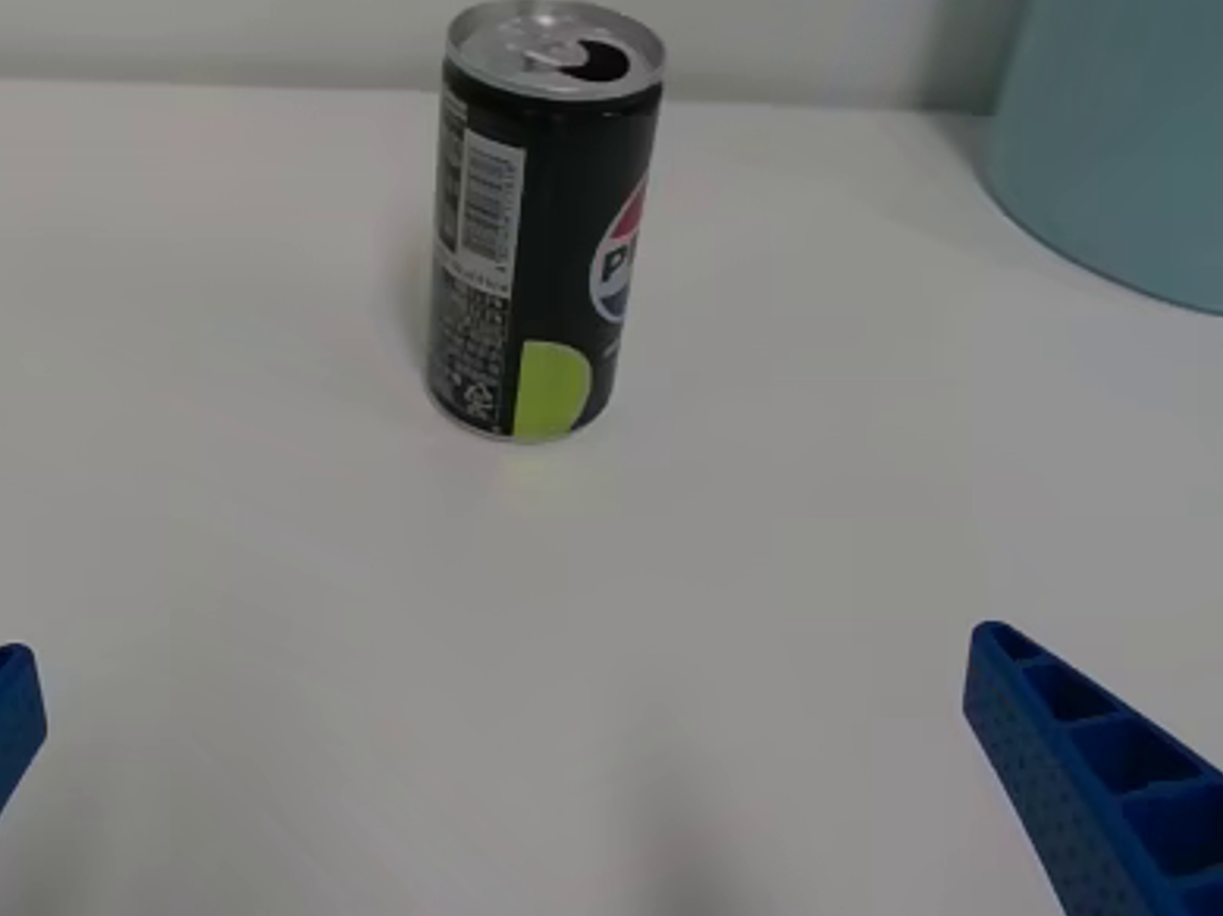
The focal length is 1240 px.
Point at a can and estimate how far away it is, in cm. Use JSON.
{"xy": [544, 145], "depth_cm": 27.4}
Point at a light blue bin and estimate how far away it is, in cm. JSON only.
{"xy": [1139, 89], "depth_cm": 39.9}
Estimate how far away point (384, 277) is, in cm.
39.1
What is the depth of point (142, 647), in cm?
25.6
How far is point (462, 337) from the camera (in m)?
0.314
